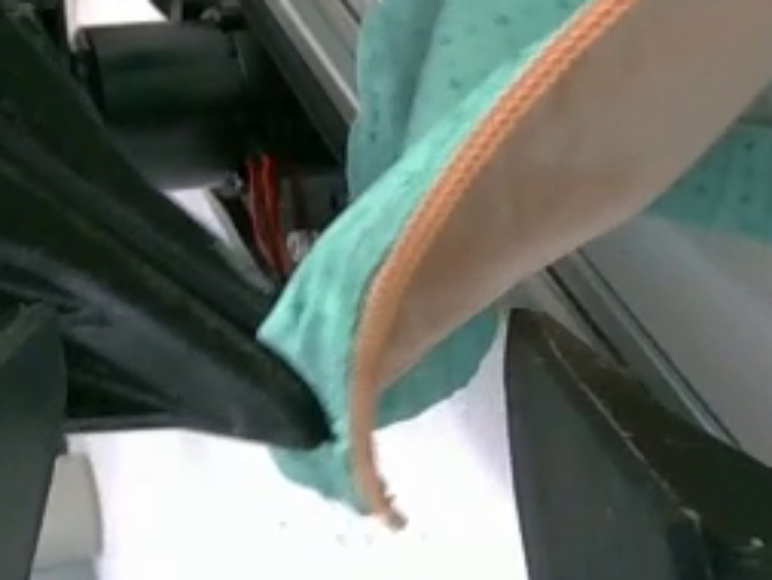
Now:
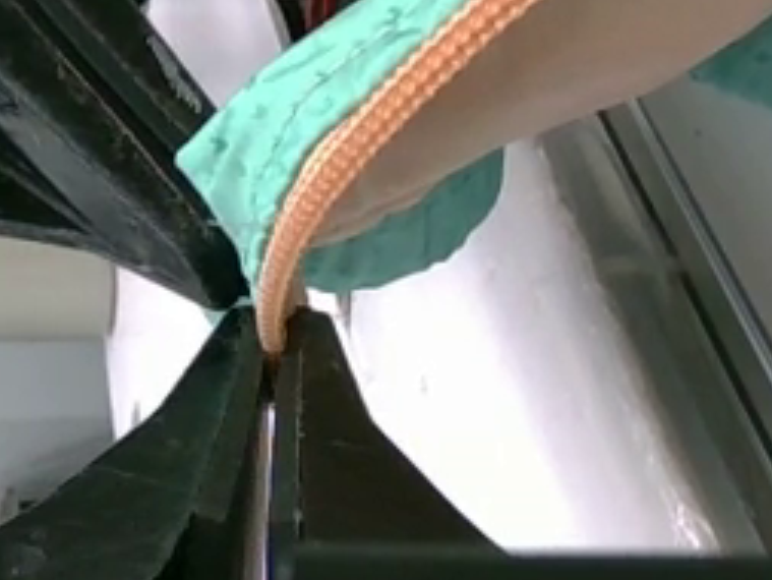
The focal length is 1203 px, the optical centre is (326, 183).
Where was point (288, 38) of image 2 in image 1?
[237, 230]
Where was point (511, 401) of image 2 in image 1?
[506, 529]
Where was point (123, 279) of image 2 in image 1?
[103, 495]
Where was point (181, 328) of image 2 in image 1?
[171, 531]
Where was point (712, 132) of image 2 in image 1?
[634, 250]
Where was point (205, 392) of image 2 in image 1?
on the gripper
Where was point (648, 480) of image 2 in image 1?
hidden
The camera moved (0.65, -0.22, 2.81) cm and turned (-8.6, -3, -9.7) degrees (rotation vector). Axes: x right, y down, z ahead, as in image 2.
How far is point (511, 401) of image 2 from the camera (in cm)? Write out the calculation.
Same point in image 1: (506, 529)
Lens distortion: small
With the camera's turn undone = (506, 529) rotated by (8.6, 3, 9.7) degrees = (519, 373)
Shift in y = 373 - 401 = -28 px
Pixels from centre = 373 - 183 = 190 px
Depth = (focal length * move down - pixels from centre * move ahead) / shift = (1203 * (-0.22) - 190 * 2.81) / (-28) = (-264.66 - 533.9) / (-28) = -798.56 / (-28) = 28.5 cm
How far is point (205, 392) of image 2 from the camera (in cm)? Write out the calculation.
Same point in image 1: it moves with the camera, so can't triangulate
Depth by eye ≈ 11.1 cm
